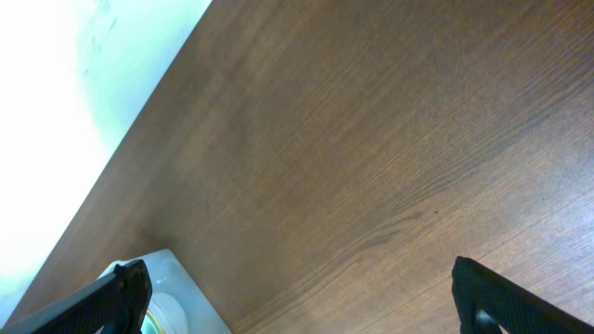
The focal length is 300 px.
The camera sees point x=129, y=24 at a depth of 39.9 cm.
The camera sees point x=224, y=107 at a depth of 45.8 cm.
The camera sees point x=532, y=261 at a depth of 31.0 cm.
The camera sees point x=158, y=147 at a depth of 52.1 cm.
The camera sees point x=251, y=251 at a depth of 45.5 cm.
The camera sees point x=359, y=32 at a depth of 36.7 cm.
